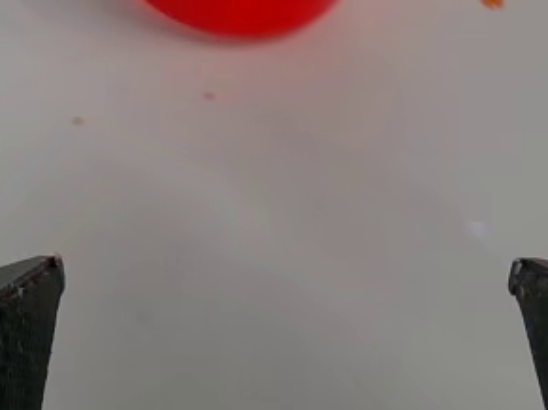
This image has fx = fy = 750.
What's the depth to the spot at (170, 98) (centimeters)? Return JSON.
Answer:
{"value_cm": 21.8}
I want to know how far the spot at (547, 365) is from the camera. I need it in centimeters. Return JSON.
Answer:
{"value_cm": 9.4}
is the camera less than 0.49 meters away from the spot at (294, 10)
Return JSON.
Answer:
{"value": true}
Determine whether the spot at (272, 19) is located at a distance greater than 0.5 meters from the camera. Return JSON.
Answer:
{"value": false}
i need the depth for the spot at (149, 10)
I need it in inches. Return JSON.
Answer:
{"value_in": 9.3}
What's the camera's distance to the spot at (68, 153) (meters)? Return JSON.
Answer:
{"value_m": 0.198}
